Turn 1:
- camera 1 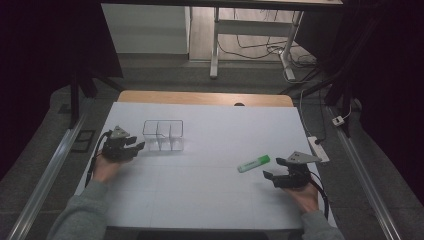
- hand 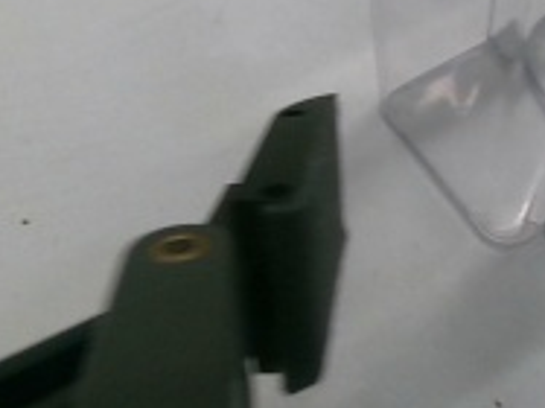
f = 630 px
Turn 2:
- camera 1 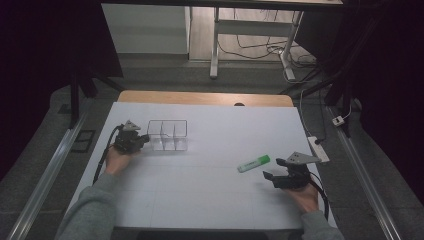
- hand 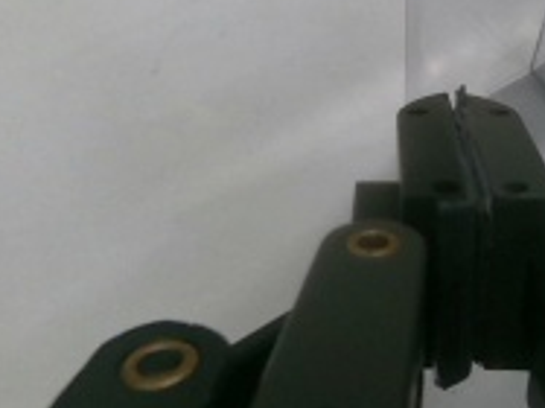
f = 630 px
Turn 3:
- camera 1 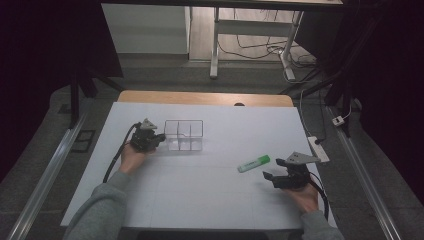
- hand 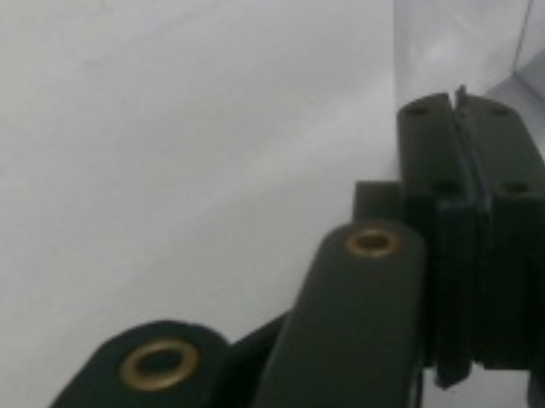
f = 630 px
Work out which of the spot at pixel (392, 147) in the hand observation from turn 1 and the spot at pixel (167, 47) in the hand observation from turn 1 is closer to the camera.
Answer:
The spot at pixel (392, 147) in the hand observation from turn 1
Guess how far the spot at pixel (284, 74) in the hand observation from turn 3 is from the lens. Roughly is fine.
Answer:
17cm
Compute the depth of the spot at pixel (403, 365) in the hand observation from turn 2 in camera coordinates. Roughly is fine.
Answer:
6cm
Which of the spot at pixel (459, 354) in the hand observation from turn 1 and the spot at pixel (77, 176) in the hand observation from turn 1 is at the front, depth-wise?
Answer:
The spot at pixel (459, 354) in the hand observation from turn 1
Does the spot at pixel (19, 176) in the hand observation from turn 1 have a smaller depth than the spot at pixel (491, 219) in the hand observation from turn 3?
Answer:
No
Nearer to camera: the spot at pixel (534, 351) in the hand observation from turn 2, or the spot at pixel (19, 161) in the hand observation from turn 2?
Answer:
The spot at pixel (534, 351) in the hand observation from turn 2
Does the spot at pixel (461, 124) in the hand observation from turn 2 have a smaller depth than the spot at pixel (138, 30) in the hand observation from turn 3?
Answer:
Yes
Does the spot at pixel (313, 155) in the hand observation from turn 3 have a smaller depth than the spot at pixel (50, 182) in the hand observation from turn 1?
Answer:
Yes
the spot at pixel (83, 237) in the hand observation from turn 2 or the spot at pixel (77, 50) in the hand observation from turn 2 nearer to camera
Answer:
The spot at pixel (83, 237) in the hand observation from turn 2
